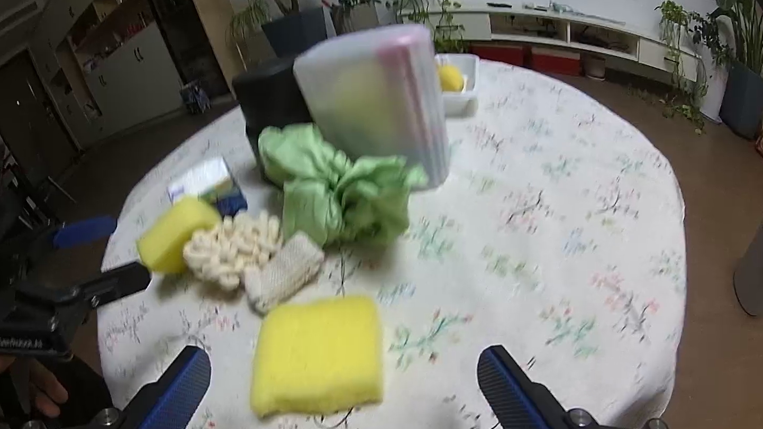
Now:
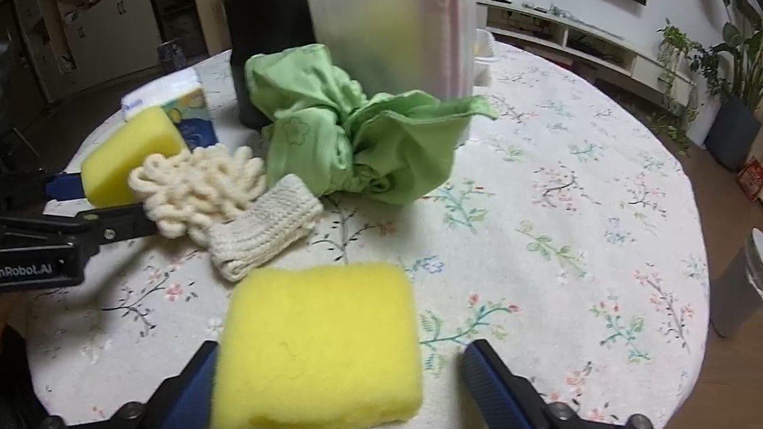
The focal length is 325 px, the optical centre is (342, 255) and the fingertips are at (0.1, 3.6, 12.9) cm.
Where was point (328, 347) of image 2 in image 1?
[321, 354]
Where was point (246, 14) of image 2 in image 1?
[250, 97]
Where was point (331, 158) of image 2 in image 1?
[325, 219]
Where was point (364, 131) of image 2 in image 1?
[346, 196]
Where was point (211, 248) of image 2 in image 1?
[247, 292]
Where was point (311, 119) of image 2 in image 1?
[308, 191]
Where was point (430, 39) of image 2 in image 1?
[397, 104]
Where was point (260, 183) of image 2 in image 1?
[281, 237]
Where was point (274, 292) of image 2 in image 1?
[288, 319]
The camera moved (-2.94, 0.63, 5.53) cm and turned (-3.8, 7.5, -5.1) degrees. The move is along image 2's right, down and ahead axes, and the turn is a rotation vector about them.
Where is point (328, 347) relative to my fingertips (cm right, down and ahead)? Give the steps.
Same point in image 1: (321, 354)
Lens distortion: small
With the camera's turn undone = (321, 354) rotated by (3.8, -7.5, 5.1) degrees = (271, 328)
Shift in x = 271 - 328 = -57 px
Pixels from centre = 271 - 342 = -71 px
Depth = (focal length * move right - pixels from centre * move ahead) / shift = (325 * (-2.94) - (-71) * 5.53) / (-57) = (-955.5 - (-392.63)) / (-57) = -562.87 / (-57) = 9.9 cm
Right of the camera = (x - centre x) * depth / focal length = (328 - 342) * 9.9 / 325 = -0.4 cm
Down from the camera = (y - centre y) * depth / focal length = (347 - 255) * 9.9 / 325 = 2.8 cm
From the fingertips = (right, down, depth) - fingertips = (-0.4, 2.8, 9.9) - (0.1, 3.6, 12.9) = (-0.5, -0.8, -3.0) cm
Between the fingers? maybe
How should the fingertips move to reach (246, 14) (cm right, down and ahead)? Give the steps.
Same point in image 1: (250, 97)
Lens distortion: too large to triangulate
Depth ~ 17.4 cm
Right of the camera ~ -6.8 cm
Down from the camera ~ -16.9 cm
From the fingertips = (right, down, depth) - fingertips = (-6.8, -16.9, 17.4) - (0.1, 3.6, 12.9) = (-6.9, -20.5, 4.5) cm
Between the fingers? no
